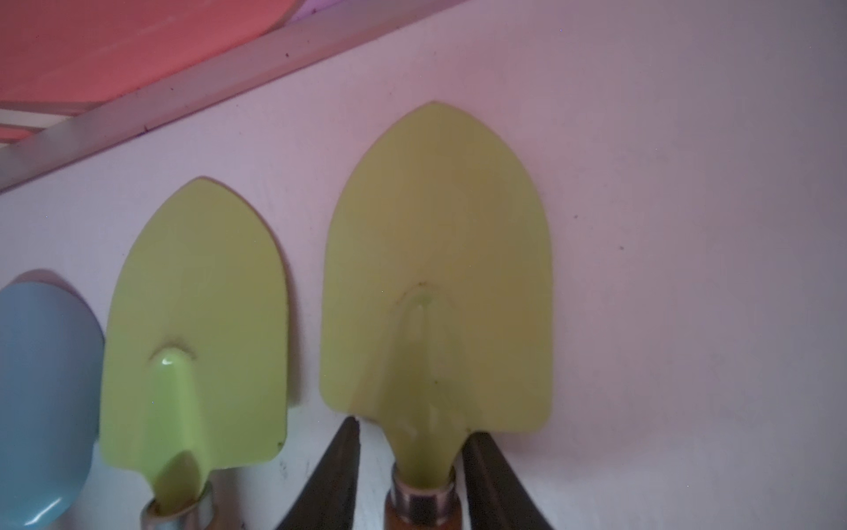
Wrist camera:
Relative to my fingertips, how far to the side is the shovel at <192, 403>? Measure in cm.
left: 7
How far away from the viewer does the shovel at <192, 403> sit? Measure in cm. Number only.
10
